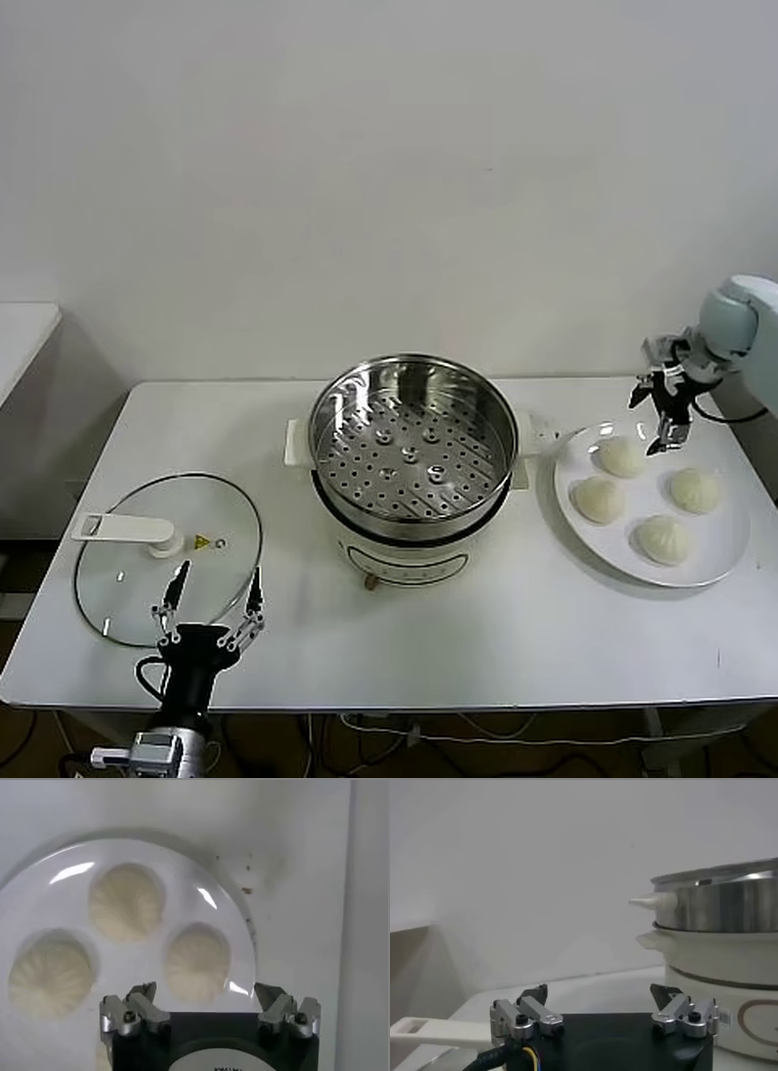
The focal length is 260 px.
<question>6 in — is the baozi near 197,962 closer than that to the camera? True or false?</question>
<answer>False</answer>
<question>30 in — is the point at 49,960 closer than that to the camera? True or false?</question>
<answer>True</answer>
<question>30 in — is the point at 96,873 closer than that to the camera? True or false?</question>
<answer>True</answer>
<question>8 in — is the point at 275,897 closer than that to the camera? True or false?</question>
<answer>False</answer>
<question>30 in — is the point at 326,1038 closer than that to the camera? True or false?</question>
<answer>True</answer>
